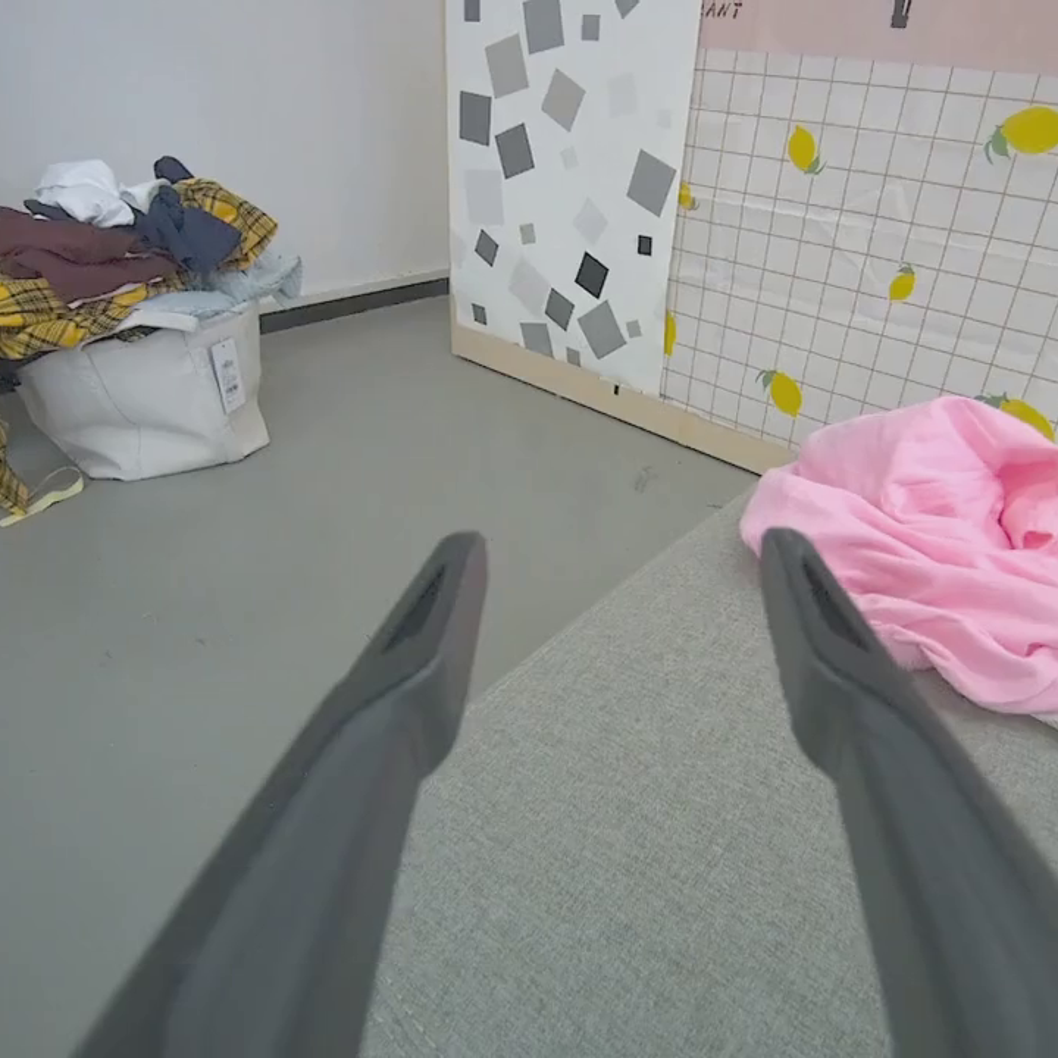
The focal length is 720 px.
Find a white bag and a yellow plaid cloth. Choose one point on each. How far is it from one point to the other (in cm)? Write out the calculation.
White bag: pixel (143, 406), depth ≈ 111.4 cm
Yellow plaid cloth: pixel (12, 321), depth ≈ 95.0 cm
Difference in the image plane ≈ 12.5 cm
Depth difference = 111.4 - 95.0 = 16.4 cm
Distance = sqrt(difference in the image plane^2 + depth difference^2) = sqrt(12.5^2 + 16.4^2) = 20.6 cm
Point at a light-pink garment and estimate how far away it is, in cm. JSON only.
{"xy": [1011, 563], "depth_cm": 32.5}
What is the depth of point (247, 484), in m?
1.193
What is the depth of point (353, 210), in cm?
175.9
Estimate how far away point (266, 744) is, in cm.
75.3
